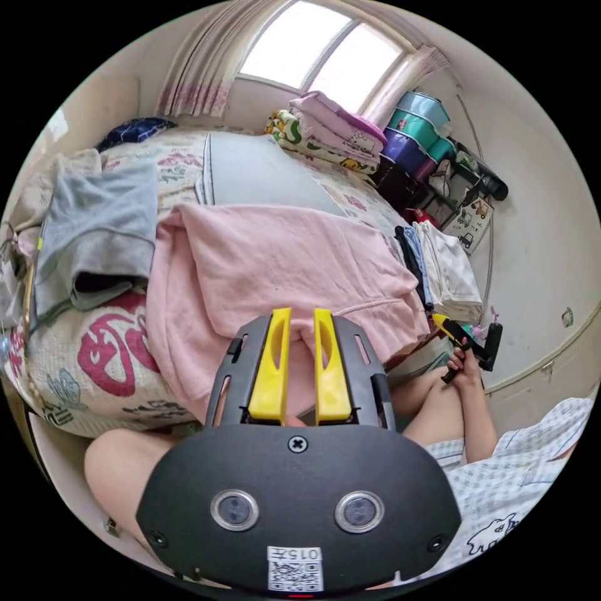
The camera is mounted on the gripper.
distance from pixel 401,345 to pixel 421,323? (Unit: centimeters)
20.9 centimeters

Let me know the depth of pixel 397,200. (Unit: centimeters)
216.7 centimeters

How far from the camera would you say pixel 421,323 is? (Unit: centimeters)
57.6 centimeters

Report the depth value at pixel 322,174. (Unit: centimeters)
112.4 centimeters

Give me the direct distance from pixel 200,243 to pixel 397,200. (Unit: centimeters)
290.8 centimeters

